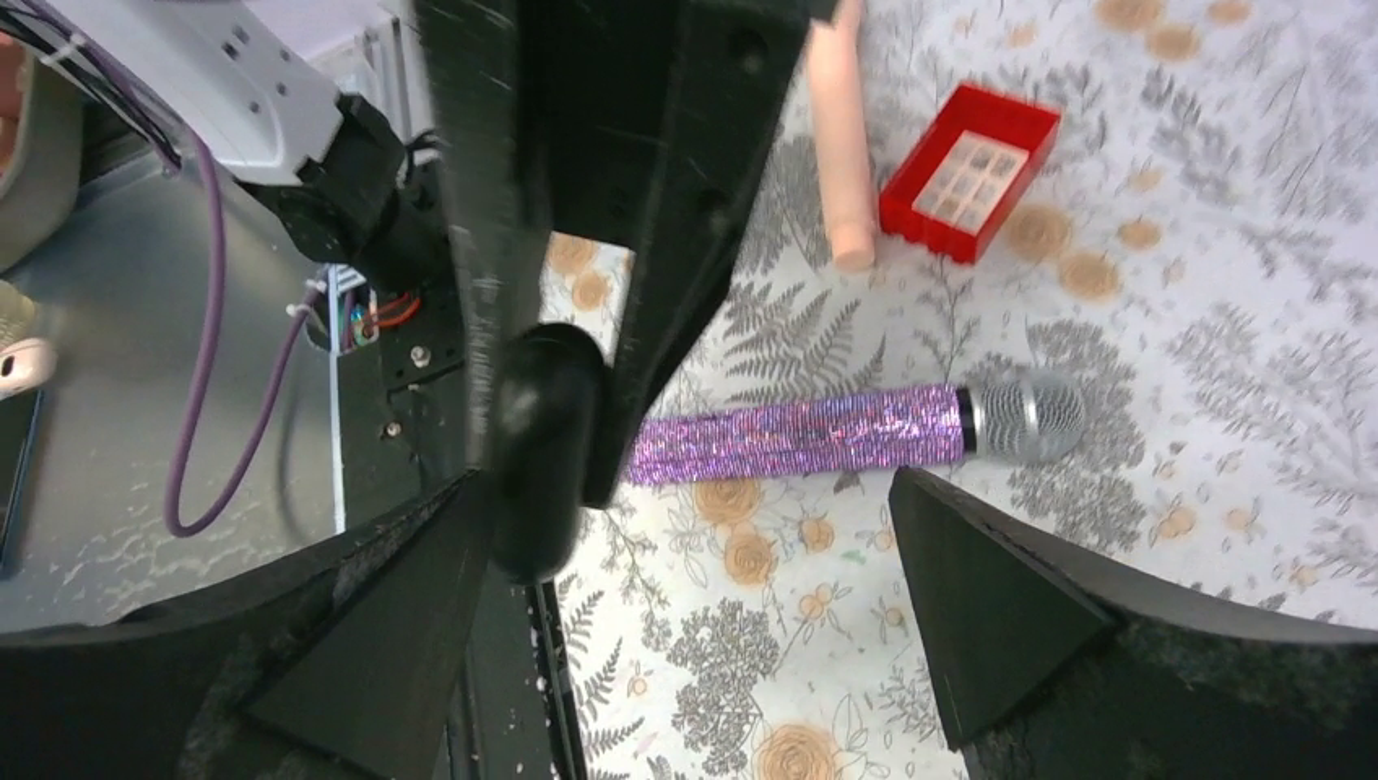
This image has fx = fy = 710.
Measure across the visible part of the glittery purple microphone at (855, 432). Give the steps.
Real span ≈ 3.9 cm
Edge pixels: (853, 395), (857, 469)
Span in the image = √((857 − 853)² + (469 − 395)²) = 74 px
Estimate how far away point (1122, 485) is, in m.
0.352
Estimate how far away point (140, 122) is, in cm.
66.1
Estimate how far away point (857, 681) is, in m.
0.351
